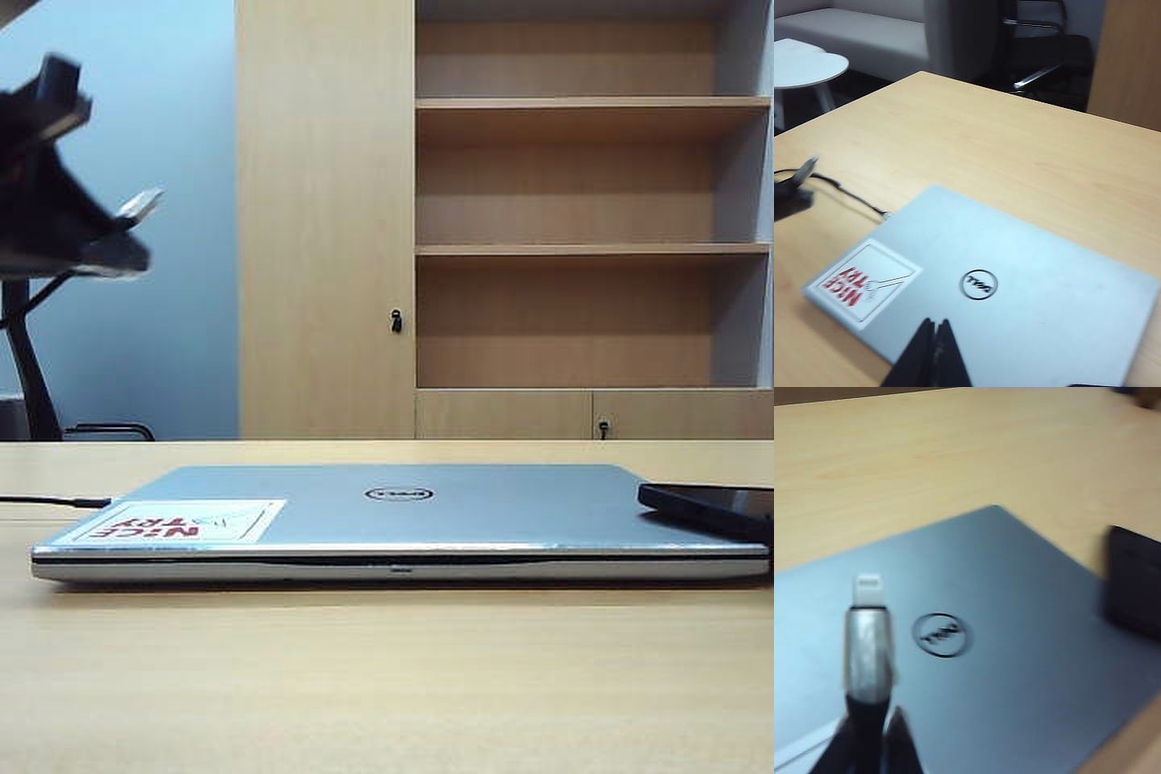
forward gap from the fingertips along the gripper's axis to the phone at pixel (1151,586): 9.4 inches.
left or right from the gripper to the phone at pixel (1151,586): Right.
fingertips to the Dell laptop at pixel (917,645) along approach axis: 6.1 inches.
